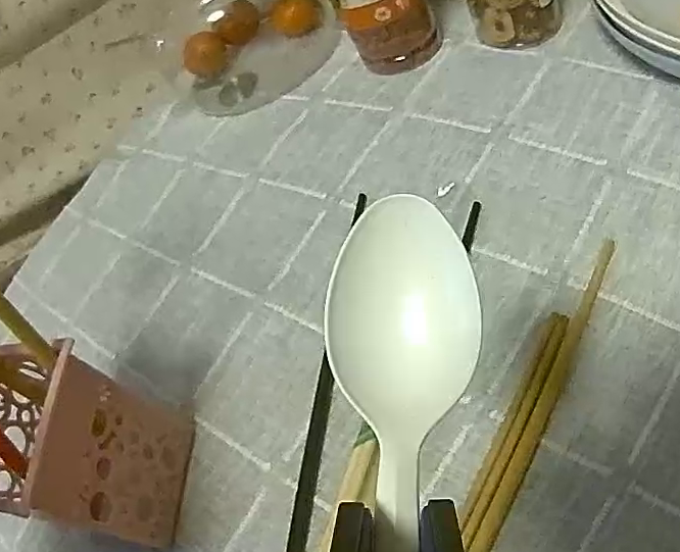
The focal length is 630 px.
<question>I want to know how far the pink holder located at (88, 448) is from the camera.
Options: 10.7 centimeters | 16.3 centimeters | 25.0 centimeters</question>
<answer>25.0 centimeters</answer>
<question>Estimate depth: the white spoon located at (403, 338).
Options: 6.3 centimeters | 13.5 centimeters</question>
<answer>13.5 centimeters</answer>
<question>Please identify which of the surface at (306, 474) and the surface at (423, 3) is nearest the camera.
Options: the surface at (423, 3) | the surface at (306, 474)</question>
<answer>the surface at (306, 474)</answer>
<question>Quick one: the surface at (286, 509) or the surface at (278, 162), which is farther out from the camera?
Options: the surface at (286, 509) | the surface at (278, 162)</question>
<answer>the surface at (278, 162)</answer>
<question>Can you tell how far the surface at (75, 551) is from the camera?
Options: 188.4 centimeters | 56.9 centimeters | 31.3 centimeters | 103.5 centimeters</question>
<answer>31.3 centimeters</answer>
